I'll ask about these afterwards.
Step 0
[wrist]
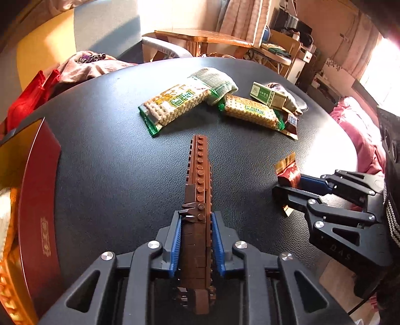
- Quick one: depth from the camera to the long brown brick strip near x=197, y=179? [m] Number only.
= 0.128
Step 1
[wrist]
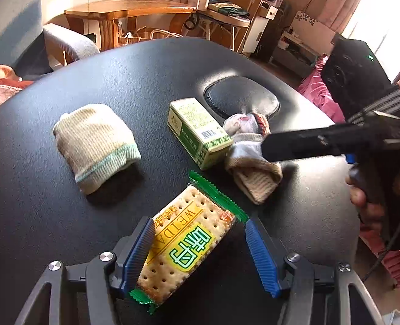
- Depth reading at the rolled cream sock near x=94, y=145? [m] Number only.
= 0.131
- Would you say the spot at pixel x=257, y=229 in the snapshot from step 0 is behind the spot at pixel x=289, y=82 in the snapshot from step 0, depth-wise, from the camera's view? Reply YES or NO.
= NO.
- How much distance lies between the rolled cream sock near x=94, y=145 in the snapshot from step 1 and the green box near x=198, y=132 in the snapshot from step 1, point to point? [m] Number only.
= 0.093
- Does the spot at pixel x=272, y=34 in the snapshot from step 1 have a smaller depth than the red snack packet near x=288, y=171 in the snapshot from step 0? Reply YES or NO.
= NO.
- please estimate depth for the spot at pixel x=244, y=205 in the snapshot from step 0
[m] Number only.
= 0.147
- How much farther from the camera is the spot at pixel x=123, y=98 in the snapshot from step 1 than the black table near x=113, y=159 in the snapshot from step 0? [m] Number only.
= 0.067
